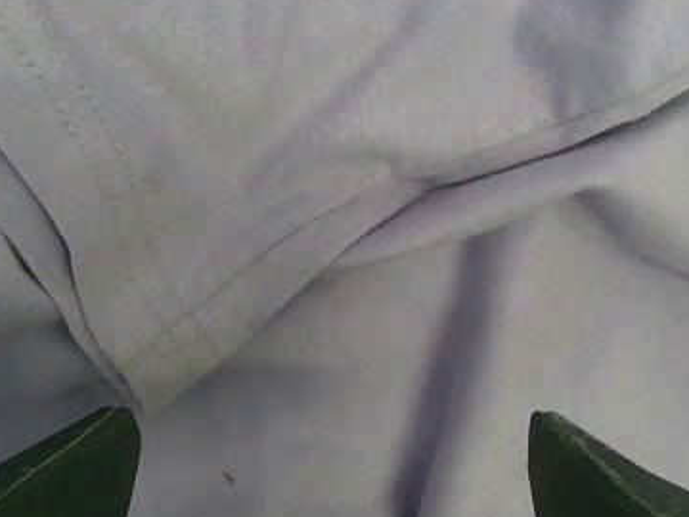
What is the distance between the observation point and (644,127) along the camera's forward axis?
216mm

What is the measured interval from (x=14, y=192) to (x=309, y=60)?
7.5 cm

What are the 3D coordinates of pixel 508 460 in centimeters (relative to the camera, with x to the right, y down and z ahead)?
(5.0, 6.2, 22.4)

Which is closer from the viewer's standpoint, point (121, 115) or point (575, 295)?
point (121, 115)

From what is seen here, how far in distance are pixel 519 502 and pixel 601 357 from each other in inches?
2.08

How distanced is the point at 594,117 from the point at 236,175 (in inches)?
3.69

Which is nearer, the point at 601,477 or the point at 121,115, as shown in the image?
the point at 601,477

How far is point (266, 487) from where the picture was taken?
0.196m

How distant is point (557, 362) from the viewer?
0.227m

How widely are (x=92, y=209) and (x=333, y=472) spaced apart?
0.094 meters

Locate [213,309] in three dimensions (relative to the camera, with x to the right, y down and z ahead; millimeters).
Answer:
(-32, 13, 185)

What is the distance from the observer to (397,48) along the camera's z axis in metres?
0.195

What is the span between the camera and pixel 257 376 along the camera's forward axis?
0.628 ft

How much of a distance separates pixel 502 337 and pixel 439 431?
0.033 metres

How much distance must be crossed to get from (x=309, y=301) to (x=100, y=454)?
0.078 meters

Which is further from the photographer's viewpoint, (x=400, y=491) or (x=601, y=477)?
(x=400, y=491)

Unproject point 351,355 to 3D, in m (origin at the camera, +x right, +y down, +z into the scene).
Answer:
(0.002, 0.026, 0.200)

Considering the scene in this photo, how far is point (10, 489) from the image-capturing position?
98 mm

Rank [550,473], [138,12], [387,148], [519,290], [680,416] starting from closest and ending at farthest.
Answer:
[550,473] < [138,12] < [387,148] < [519,290] < [680,416]

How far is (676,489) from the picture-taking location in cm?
9.9

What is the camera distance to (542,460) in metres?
0.134

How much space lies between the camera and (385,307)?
20.2 cm

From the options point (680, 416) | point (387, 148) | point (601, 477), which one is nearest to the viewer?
point (601, 477)
